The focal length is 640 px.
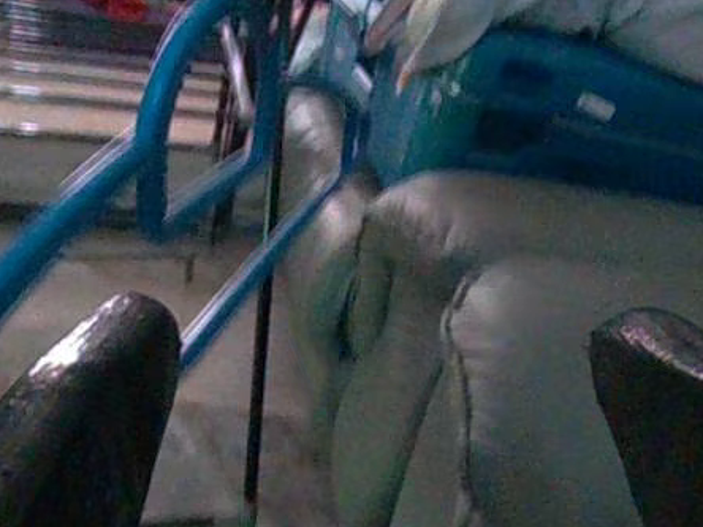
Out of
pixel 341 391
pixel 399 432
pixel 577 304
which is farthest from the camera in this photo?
pixel 341 391

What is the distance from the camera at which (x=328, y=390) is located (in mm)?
866

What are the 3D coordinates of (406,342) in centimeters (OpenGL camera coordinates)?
(5.5, -8.0, -63.5)

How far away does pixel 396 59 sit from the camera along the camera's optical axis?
0.766 meters

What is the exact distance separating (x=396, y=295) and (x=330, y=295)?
131 mm

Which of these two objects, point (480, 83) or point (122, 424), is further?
point (480, 83)

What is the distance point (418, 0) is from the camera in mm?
683

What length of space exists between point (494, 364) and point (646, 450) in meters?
0.344

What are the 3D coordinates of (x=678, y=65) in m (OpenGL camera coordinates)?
(0.360, 0.217, -0.709)

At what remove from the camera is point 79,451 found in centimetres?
6.4

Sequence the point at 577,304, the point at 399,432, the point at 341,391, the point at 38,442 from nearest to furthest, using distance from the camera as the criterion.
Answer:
the point at 38,442 < the point at 577,304 < the point at 399,432 < the point at 341,391

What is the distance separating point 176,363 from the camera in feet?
0.318

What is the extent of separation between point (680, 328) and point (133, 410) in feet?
0.242

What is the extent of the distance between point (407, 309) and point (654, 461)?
21.78 inches

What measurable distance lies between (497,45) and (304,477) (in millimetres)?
649

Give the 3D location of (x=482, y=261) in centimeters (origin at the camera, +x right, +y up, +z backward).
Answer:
(10.8, 0.1, -52.4)

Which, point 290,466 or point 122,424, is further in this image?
point 290,466

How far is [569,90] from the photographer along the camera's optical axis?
68.2cm

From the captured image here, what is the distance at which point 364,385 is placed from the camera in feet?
2.440

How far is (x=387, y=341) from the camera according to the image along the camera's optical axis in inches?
26.87

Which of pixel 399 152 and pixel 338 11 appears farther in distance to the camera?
pixel 338 11

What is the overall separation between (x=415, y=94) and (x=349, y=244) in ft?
0.602

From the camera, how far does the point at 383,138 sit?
2.637 feet
